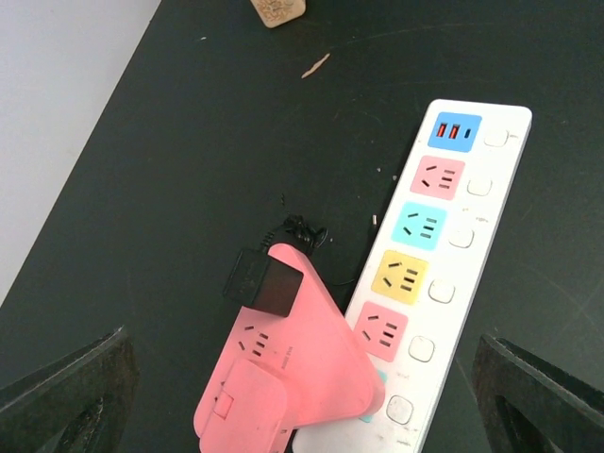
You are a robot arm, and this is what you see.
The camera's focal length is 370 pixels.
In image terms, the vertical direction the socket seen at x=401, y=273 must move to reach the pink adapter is down.
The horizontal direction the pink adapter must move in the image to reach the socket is right.
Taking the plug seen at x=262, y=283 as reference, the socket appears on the right side in the photo.
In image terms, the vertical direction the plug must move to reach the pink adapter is down.
